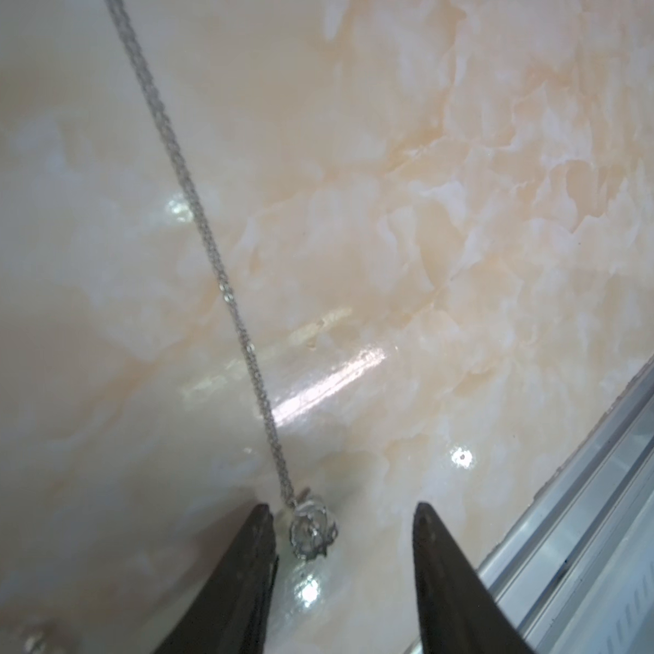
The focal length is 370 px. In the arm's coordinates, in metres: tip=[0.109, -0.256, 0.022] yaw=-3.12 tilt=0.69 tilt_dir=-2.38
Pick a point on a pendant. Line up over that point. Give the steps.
Pendant: pixel (312, 529)
Spot straight below the gripper: (321, 502)
Gap right in the picture ~ -0.003 m
Gap up in the picture ~ -0.007 m
Picture right, in the arm's axes = (cos(yaw), sin(yaw)) = (cos(-3.12), sin(-3.12)) = (-1.000, -0.022)
Picture up, in the arm's axes = (-sin(yaw), cos(yaw)) = (0.022, -1.000)
Move = gap right * picture right + gap up * picture up = -0.003 * (-1.000, -0.022) + (-0.007) * (0.022, -1.000) = (0.003, 0.007) m
Goal = tip + move = (0.109, -0.256) + (0.003, 0.007) = (0.112, -0.249) m
Distance to move = sqrt(0.003**2 + 0.007**2) = 0.008 m
Already lined up (within 0.02 m)? 0.008 < 0.02, so yes
